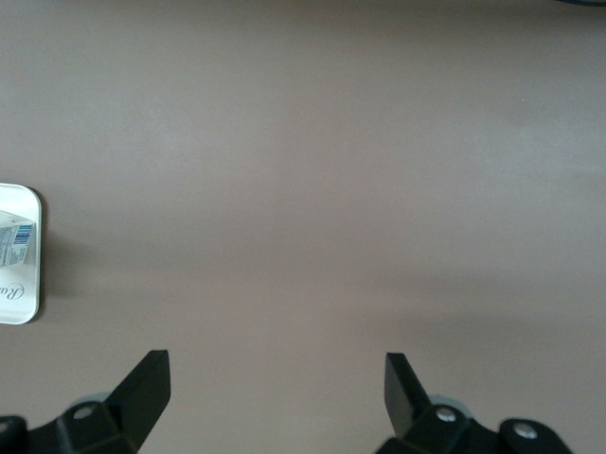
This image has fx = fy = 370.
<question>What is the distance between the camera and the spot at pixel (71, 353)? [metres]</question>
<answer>0.589 meters</answer>
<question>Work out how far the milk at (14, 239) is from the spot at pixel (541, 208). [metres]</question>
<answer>0.792 meters</answer>
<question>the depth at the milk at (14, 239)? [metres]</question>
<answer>0.534 meters</answer>
